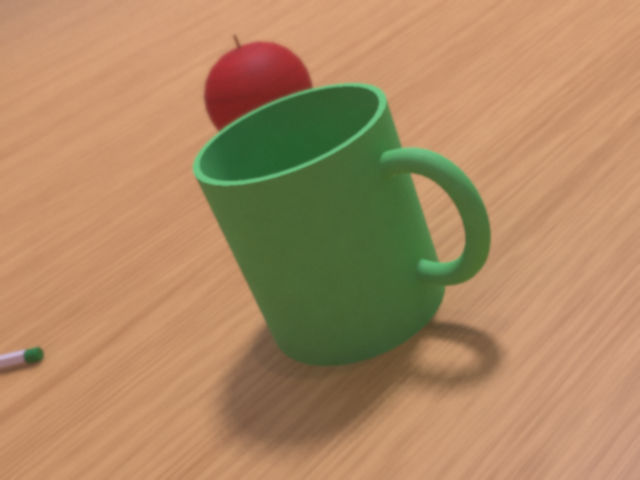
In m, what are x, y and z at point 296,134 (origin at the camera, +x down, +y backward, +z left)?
(-0.050, -0.357, 0.011)

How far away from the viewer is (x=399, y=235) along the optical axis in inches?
12.06

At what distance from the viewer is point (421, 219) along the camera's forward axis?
0.323 m

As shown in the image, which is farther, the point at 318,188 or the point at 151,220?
the point at 151,220

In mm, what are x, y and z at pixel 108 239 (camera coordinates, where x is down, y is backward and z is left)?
(0, -524, 146)

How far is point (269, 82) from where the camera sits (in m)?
0.516

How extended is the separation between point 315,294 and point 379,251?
1.22 inches

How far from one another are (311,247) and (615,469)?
0.428 feet

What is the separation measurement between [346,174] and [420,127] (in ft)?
0.758

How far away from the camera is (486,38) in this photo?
0.601m

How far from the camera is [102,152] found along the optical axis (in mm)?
699

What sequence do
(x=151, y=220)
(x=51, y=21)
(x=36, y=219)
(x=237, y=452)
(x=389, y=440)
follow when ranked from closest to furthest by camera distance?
1. (x=389, y=440)
2. (x=237, y=452)
3. (x=151, y=220)
4. (x=36, y=219)
5. (x=51, y=21)

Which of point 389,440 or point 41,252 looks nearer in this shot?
point 389,440

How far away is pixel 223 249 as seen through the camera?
1.482ft

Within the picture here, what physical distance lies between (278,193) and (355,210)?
0.031 metres

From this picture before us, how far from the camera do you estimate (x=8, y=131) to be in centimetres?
89.8

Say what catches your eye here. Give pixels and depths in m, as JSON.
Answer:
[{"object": "mug", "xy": [336, 222], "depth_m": 0.289}]

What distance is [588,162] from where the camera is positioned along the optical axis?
1.287 feet
